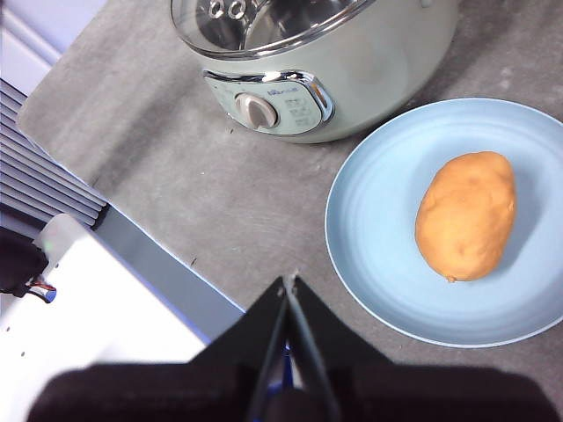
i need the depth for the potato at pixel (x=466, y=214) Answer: Around 25.9 centimeters.
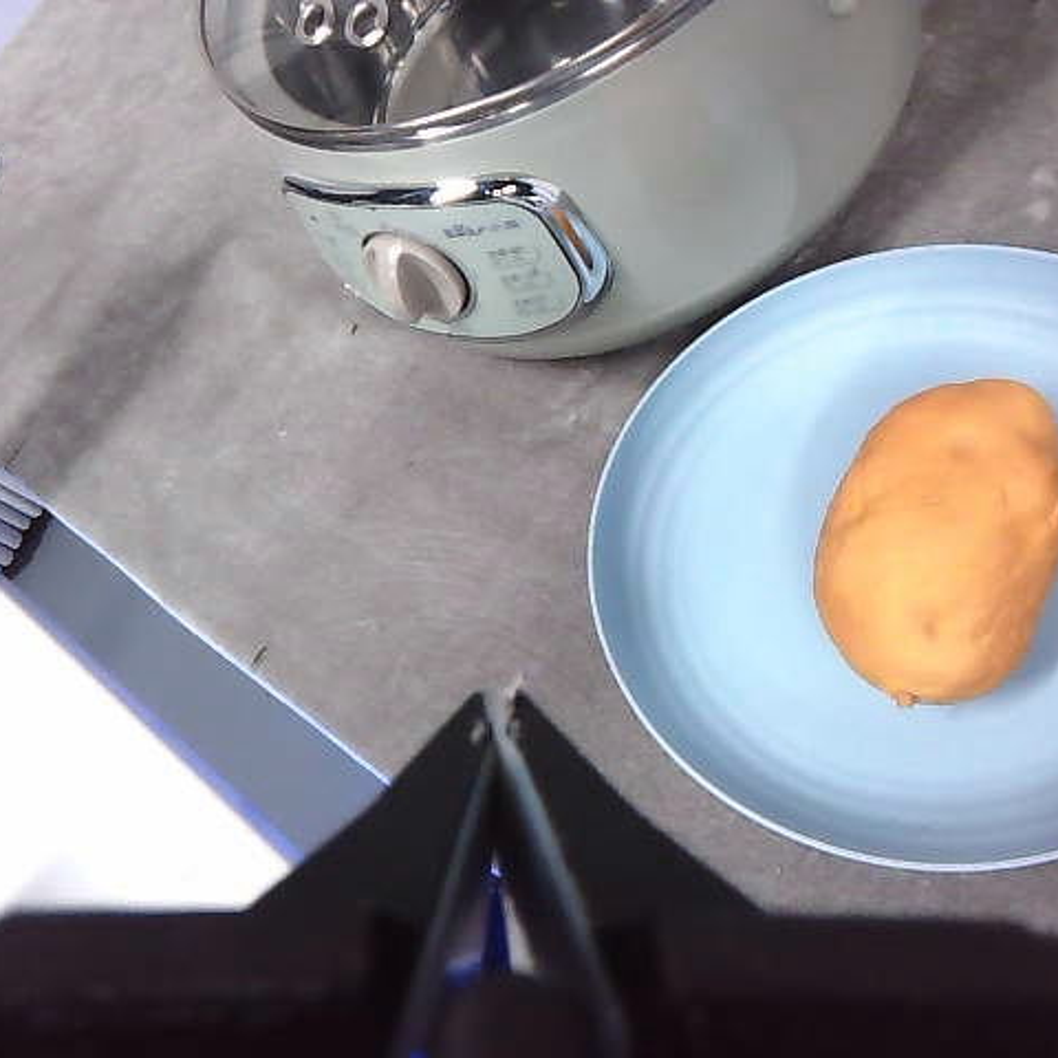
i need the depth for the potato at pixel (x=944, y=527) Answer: Around 25.9 centimeters.
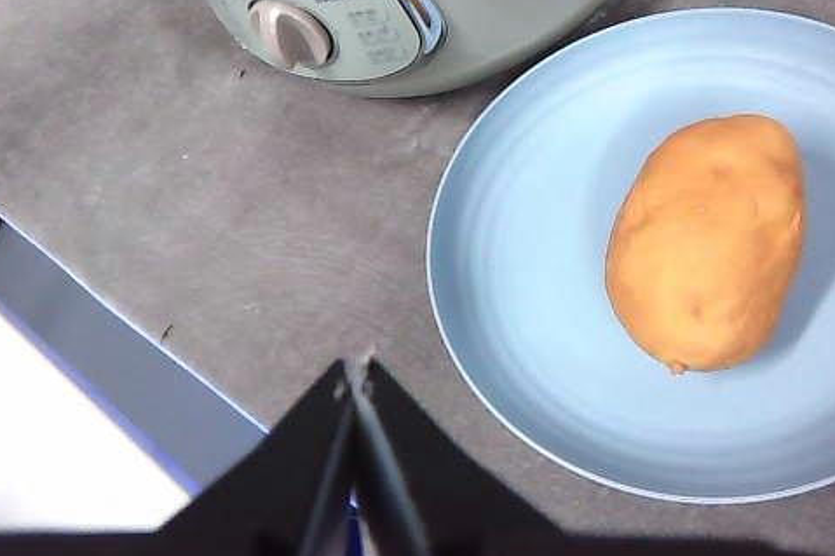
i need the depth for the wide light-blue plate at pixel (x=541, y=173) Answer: Around 35.5 centimeters.
